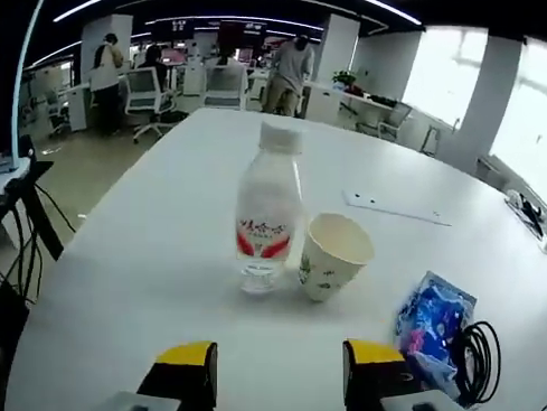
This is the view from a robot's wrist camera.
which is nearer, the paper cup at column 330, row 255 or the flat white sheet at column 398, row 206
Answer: The paper cup
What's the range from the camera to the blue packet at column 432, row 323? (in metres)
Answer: ~0.227 metres
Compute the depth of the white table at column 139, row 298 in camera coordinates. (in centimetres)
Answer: ~22.0 centimetres
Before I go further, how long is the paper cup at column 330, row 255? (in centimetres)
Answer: ~8.8 centimetres
